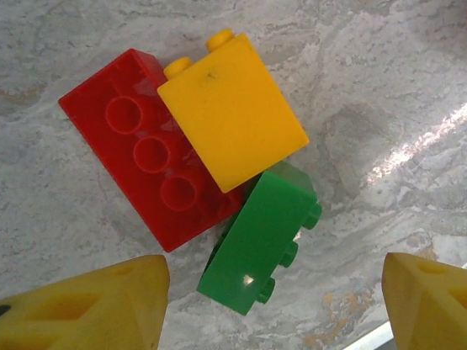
- Euclidean distance to the gripper's fingertips: which is larger, that of the red brick @ (135, 157) or that of the green brick @ (261, 253)? Name the object.
- the red brick
- To get the yellow brick @ (232, 110) over to the red brick @ (135, 157), would it have to go right or left in the image?
- left
- which way vertically in the image should the gripper go to move toward the yellow brick @ (232, 110), down or up?
- up
